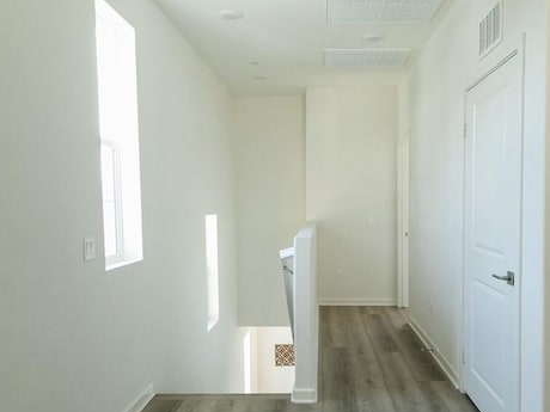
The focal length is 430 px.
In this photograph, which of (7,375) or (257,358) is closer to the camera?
(7,375)

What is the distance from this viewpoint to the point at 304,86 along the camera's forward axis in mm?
5935

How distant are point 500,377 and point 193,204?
10.6 ft

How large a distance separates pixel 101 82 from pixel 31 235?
1.35m

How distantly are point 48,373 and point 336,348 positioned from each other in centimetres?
269

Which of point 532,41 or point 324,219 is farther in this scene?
point 324,219

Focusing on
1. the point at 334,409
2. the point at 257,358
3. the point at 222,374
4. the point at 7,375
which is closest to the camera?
the point at 7,375

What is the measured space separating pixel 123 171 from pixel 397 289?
13.2ft

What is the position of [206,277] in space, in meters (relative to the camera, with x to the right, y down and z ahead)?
(-0.78, 0.83, 5.05)

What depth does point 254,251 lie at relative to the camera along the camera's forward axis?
6645mm

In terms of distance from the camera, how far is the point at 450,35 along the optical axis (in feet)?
11.1

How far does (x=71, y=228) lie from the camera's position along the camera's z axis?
7.54 feet

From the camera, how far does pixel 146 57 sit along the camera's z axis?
3396 mm

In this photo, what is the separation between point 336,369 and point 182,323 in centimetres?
151

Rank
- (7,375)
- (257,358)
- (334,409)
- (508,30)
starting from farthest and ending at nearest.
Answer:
(257,358), (334,409), (508,30), (7,375)

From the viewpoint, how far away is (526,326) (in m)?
2.04

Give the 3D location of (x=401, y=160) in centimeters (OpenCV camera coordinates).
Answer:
(171, -61, 573)

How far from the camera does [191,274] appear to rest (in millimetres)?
4457

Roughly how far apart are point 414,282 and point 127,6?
12.4 feet

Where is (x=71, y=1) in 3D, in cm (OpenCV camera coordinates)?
(-103, -104, 236)

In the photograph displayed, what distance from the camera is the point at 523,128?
211 cm

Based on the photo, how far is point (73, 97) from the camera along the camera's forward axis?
2.37 meters

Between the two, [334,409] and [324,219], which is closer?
[334,409]
